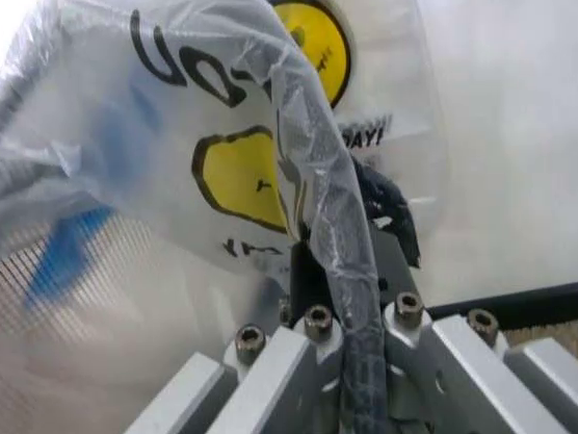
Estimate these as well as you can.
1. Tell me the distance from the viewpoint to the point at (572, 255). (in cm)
40.8 centimeters
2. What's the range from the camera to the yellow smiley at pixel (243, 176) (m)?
0.147 meters
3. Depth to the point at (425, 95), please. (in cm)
33.2 centimeters
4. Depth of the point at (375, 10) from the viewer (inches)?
12.3 inches
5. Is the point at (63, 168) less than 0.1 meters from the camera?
No
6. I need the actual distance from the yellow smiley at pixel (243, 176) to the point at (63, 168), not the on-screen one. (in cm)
8.9 centimeters
